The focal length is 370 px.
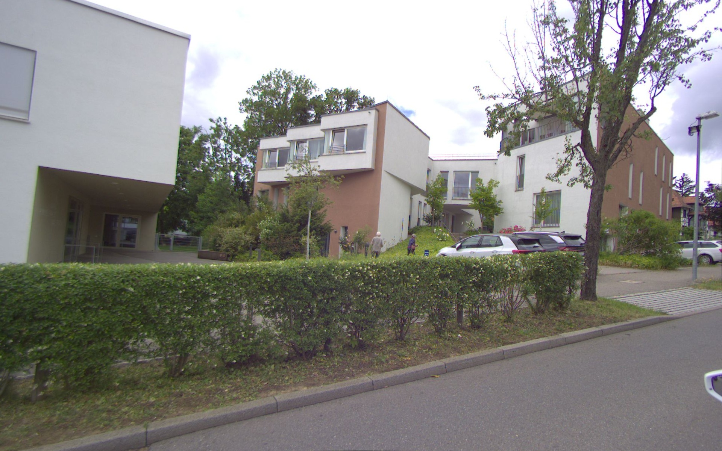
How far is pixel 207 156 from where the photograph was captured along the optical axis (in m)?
39.0

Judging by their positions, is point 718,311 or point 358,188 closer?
point 718,311

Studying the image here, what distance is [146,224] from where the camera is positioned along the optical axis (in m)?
27.5

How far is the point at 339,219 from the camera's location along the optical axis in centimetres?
2471

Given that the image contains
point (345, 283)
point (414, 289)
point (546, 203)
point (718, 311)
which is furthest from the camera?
point (546, 203)

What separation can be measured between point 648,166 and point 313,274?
125 feet

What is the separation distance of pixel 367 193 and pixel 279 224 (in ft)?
20.6

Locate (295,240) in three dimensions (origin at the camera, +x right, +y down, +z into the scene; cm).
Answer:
(-352, 62, 1913)

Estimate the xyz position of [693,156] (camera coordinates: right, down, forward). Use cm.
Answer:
(1237, -258, 1387)

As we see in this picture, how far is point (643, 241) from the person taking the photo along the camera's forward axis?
18842 millimetres

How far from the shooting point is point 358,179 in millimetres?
23515

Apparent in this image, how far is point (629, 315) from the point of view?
265 inches

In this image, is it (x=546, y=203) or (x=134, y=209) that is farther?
(x=134, y=209)

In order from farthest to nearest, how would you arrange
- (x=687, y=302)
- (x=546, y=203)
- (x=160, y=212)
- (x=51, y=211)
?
(x=160, y=212) > (x=546, y=203) > (x=51, y=211) > (x=687, y=302)

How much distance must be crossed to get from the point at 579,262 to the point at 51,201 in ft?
51.5

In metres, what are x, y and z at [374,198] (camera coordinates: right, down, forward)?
(0.65, -1.71, 22.26)

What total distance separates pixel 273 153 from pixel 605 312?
2940 cm

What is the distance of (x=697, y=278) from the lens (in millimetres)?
13030

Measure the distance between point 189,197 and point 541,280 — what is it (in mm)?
43921

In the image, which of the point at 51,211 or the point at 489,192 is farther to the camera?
the point at 489,192

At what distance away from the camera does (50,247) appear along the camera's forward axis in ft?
42.0

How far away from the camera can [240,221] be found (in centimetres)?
2369

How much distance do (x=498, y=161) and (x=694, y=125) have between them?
16.5 metres
